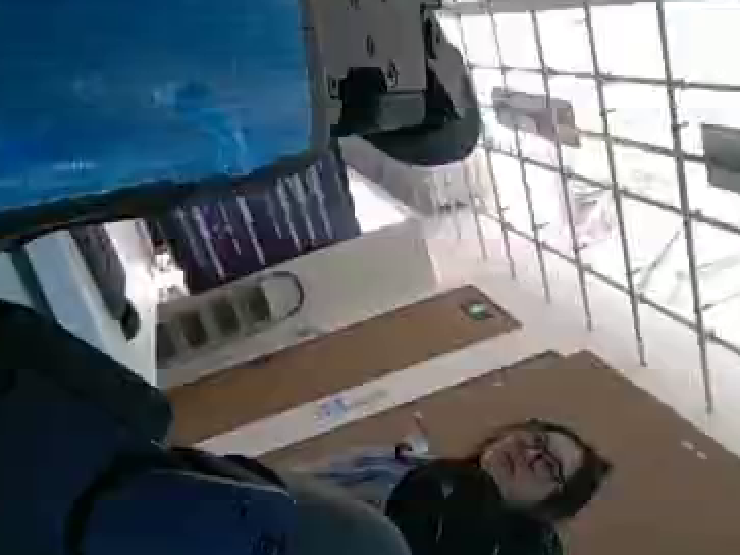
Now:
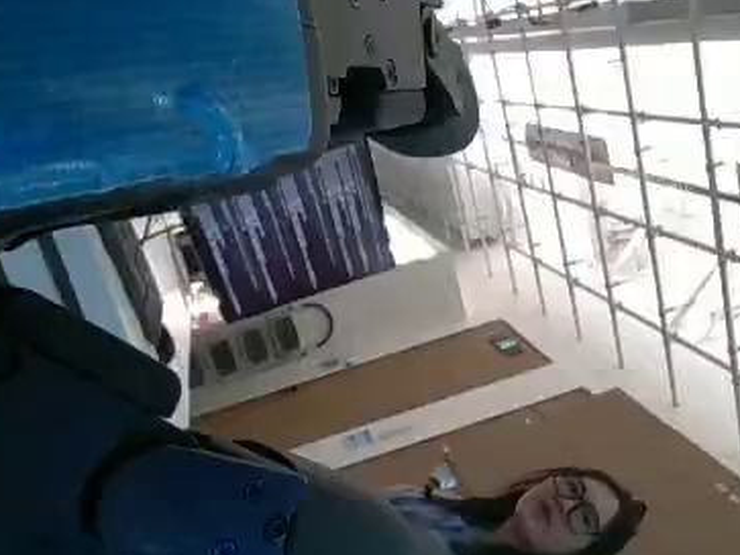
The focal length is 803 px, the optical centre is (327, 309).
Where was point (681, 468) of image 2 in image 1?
[649, 426]
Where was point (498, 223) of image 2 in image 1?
[467, 188]
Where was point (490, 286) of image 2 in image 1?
[459, 251]
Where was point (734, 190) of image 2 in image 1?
[699, 151]
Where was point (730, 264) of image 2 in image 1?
[695, 224]
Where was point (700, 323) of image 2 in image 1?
[666, 283]
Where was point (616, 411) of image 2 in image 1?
[586, 372]
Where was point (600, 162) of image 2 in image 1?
[566, 125]
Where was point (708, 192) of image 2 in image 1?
[673, 153]
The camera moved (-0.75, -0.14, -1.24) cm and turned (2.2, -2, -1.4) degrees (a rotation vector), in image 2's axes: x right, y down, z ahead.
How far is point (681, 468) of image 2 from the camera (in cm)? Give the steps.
Same point in image 1: (649, 426)
Lens distortion: small
Without the rotation = (649, 426) rotated by (-2.2, 2, 1.4) degrees = (681, 468)
Disparity in x = 681 - 681 = 0 px, too small to triangulate
Depth by eye ~ 287.0 cm
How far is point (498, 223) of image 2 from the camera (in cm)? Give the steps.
Same point in image 1: (467, 188)
Lens distortion: small
Without the rotation = (467, 188) rotated by (-2.2, 2, 1.4) degrees = (498, 222)
Disparity in y = 222 - 223 = -1 px, too small to triangulate
Depth by eye ~ 511.2 cm
